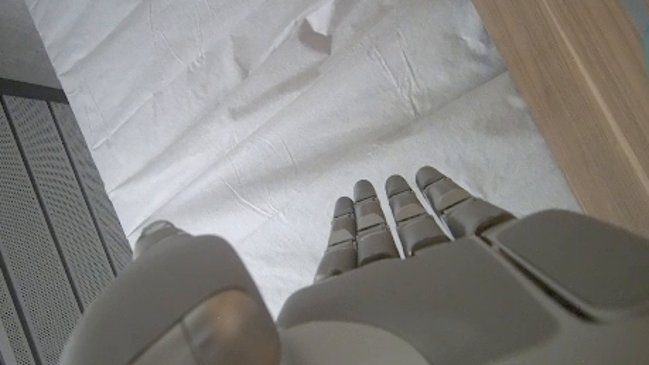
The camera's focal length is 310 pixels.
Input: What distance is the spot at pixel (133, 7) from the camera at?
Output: 69.9cm
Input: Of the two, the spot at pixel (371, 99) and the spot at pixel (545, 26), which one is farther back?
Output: the spot at pixel (371, 99)
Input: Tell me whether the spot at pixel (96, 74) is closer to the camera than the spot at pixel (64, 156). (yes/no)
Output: yes
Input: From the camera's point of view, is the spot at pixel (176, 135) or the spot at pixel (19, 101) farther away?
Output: the spot at pixel (19, 101)
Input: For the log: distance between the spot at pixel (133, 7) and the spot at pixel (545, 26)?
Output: 79.7cm
